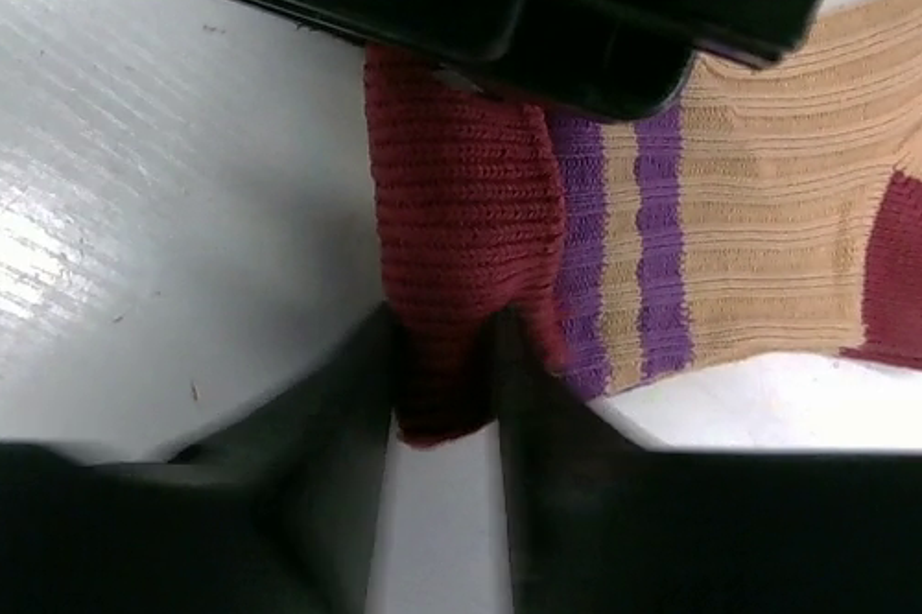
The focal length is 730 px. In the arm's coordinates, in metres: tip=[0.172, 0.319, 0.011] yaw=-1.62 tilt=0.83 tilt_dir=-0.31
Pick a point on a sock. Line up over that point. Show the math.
Sock: pixel (465, 172)
Spot straight below the gripper: (444, 324)
Error right in the picture ~ -0.001 m
Error up in the picture ~ 0.031 m
Picture right, in the arm's axes = (cos(yaw), sin(yaw)) = (cos(-1.62), sin(-1.62)) = (-0.049, -0.999)
Picture up, in the arm's axes = (-sin(yaw), cos(yaw)) = (0.999, -0.049)
Move = error right * picture right + error up * picture up = -0.001 * (-0.049, -0.999) + 0.031 * (0.999, -0.049) = (0.031, -0.001) m
Goal = tip + move = (0.172, 0.319) + (0.031, -0.001) = (0.203, 0.318) m
Length of the move = sqrt(0.031**2 + (-0.001)**2) = 0.031 m
Lined up before the move (within 0.02 m)? 0.031 >= 0.02, so no
